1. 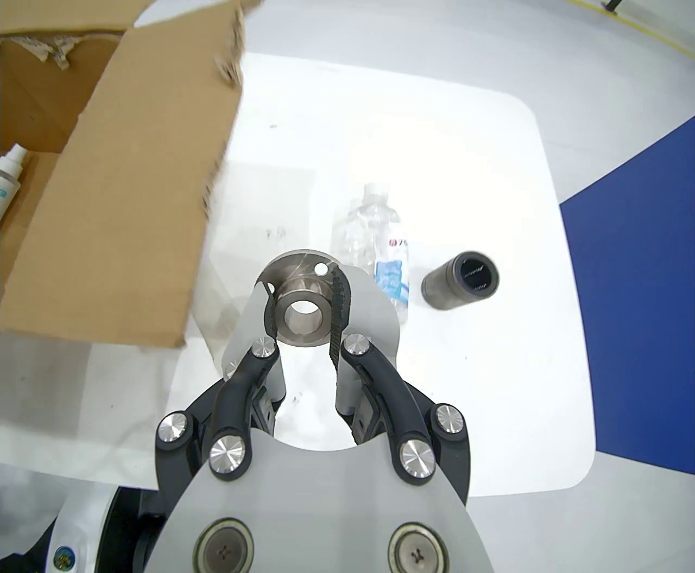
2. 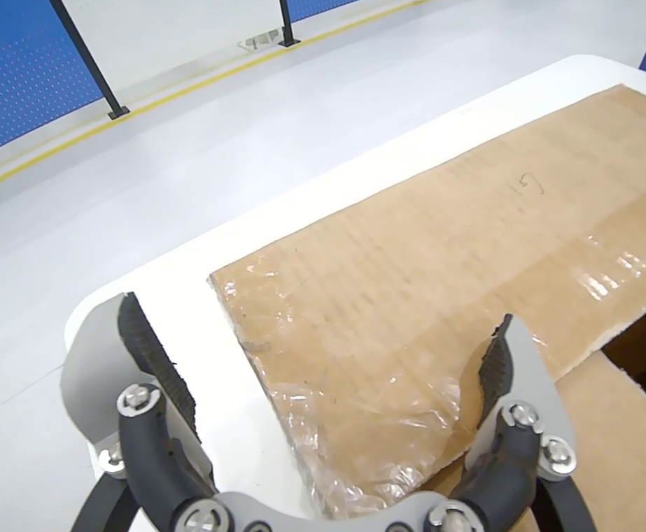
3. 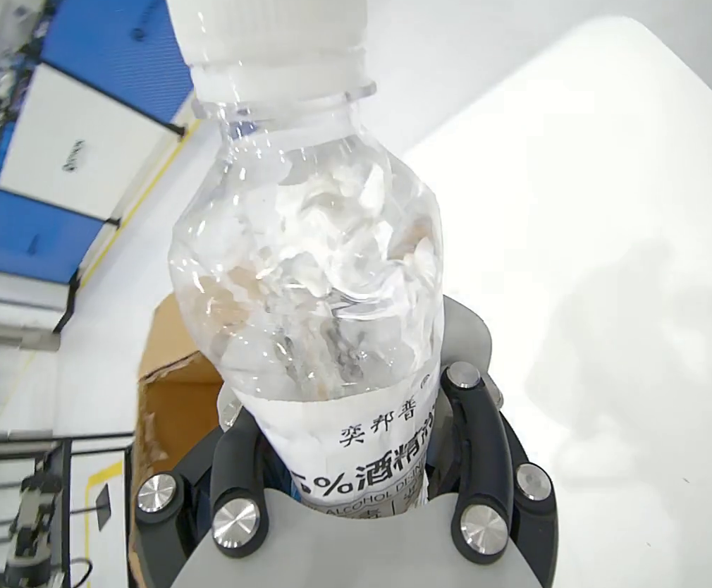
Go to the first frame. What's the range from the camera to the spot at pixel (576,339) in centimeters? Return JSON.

{"estimate_cm": 31.6}

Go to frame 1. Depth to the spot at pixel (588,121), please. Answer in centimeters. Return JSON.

{"estimate_cm": 139.3}

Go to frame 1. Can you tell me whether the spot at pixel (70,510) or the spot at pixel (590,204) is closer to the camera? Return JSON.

{"estimate": "spot at pixel (70,510)"}

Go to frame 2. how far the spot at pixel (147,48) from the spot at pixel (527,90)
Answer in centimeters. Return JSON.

{"estimate_cm": 260.9}

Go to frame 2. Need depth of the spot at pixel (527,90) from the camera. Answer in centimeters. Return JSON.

{"estimate_cm": 57.6}

